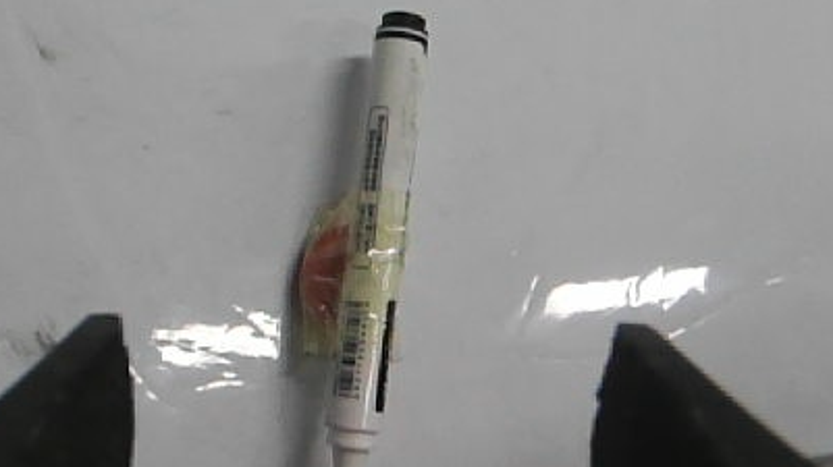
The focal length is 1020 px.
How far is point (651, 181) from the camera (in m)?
0.34
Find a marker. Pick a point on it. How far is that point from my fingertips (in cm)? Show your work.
Where the fingertips would meet: pixel (369, 390), depth ≈ 11.6 cm
Marker: pixel (364, 326), depth ≈ 26.7 cm
Forward = object depth − fingertip depth = 26.7 − 11.6 = 15.1 cm
Right of the fingertips ≈ -0.2 cm
Down from the fingertips ≈ 2.6 cm
Distance = √(forward² + right² + down²) = √(15.1² + (-0.2)² + 2.6²) = 15.3 cm
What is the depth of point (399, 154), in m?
0.28
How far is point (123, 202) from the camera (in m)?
0.27
